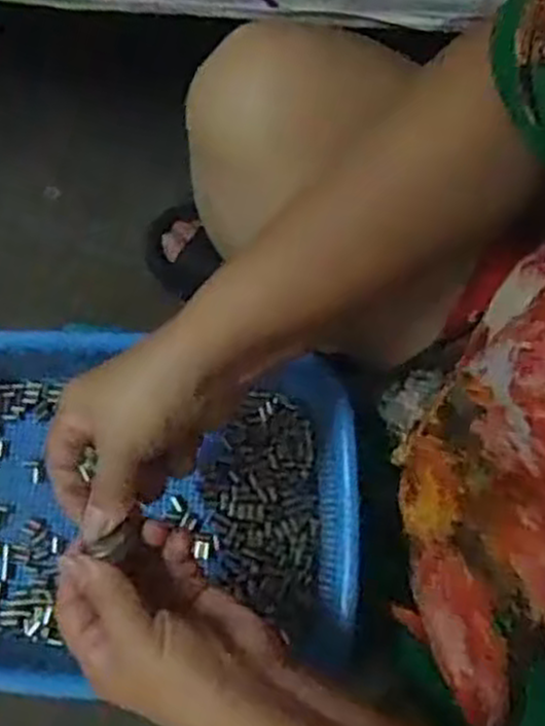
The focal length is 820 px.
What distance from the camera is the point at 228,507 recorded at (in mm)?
561

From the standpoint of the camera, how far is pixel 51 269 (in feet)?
3.007

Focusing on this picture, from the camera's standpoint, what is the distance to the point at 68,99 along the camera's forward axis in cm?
79.4

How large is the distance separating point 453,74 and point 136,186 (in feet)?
1.692

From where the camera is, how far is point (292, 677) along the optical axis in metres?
0.403

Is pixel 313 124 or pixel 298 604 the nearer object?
pixel 313 124

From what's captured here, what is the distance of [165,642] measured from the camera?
0.396m

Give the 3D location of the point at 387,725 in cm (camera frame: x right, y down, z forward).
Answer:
(5.1, 16.4, 39.9)

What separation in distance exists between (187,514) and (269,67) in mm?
294

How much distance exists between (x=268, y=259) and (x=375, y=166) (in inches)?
2.81

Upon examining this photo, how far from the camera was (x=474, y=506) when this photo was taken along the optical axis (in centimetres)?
40.0

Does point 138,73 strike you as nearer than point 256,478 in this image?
No

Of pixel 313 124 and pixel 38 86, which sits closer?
pixel 313 124

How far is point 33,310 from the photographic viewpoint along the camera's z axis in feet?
3.062

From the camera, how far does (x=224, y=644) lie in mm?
403

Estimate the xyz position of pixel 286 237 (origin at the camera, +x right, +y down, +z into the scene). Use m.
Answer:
(0.007, -0.063, 0.409)

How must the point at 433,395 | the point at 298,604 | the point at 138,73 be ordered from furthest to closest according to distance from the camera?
the point at 138,73, the point at 298,604, the point at 433,395

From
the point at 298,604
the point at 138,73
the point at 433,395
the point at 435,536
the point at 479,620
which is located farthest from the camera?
the point at 138,73

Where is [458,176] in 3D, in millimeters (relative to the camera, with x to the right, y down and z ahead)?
(91, -92, 407)

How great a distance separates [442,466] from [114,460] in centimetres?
16.5

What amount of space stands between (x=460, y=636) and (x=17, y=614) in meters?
0.287

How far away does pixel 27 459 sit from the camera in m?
0.563

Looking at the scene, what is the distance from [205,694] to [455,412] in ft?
0.571
